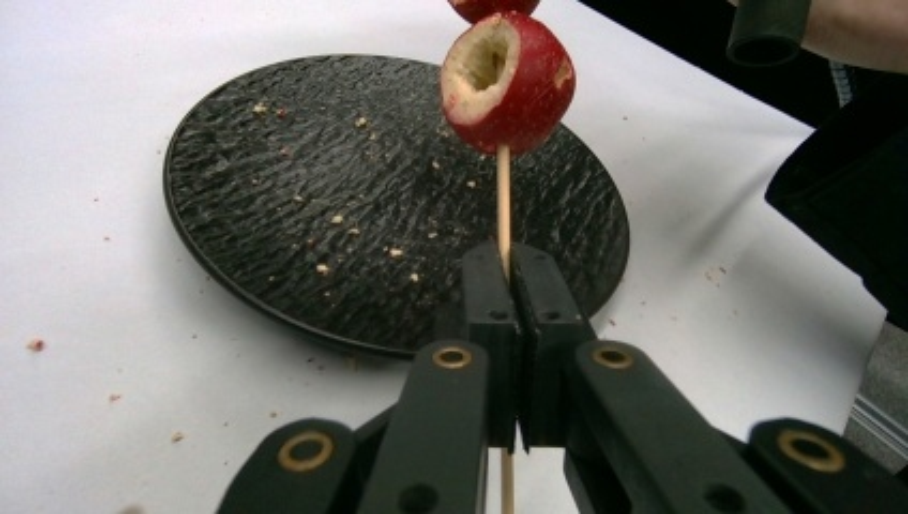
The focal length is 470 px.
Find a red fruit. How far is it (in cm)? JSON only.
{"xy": [508, 80], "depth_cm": 9.3}
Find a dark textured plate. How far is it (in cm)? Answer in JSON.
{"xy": [328, 191], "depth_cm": 21.0}
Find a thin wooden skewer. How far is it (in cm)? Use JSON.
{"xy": [502, 146], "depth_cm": 10.3}
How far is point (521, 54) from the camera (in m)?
0.092
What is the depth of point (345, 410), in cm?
15.5
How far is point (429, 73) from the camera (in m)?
0.285
